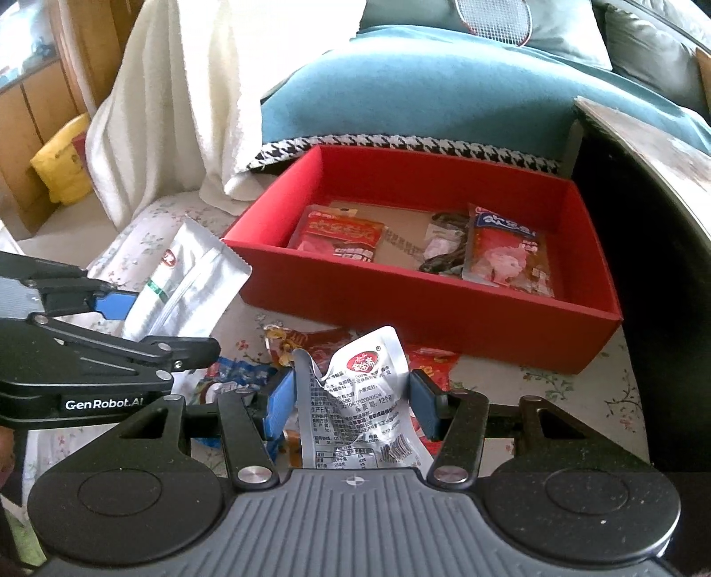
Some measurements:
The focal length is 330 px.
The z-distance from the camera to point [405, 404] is 13.7 cm.
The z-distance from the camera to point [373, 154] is 32.4 cm.
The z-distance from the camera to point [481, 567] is 3.3 cm.
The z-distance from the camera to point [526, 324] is 18.6 cm.
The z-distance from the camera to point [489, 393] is 21.3 cm.
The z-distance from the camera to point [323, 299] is 23.3 cm.
